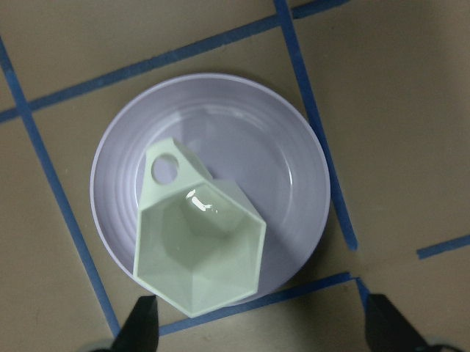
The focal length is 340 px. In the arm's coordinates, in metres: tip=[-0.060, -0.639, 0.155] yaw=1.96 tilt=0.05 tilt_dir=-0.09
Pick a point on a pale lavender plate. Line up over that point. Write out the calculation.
Pale lavender plate: pixel (294, 146)
Going straight down, the gripper lands at: (258, 255)
Gap right in the picture ≈ 0.034 m
Gap up in the picture ≈ 0.064 m
Picture right, in the arm's axes = (cos(yaw), sin(yaw)) = (cos(1.96), sin(1.96)) = (-0.379, 0.925)
Picture up, in the arm's axes = (-sin(yaw), cos(yaw)) = (-0.925, -0.379)
Move = gap right × picture right + gap up × picture up = 0.034 × (-0.379, 0.925) + 0.064 × (-0.925, -0.379) = (-0.072, 0.007) m
Goal = tip + move = (-0.060, -0.639) + (-0.072, 0.007) = (-0.132, -0.632) m
Length of the move = √((-0.072)² + 0.007²) = 0.072 m
Lined up to begin with (within 0.02 m)? 0.072 ≥ 0.02, so no
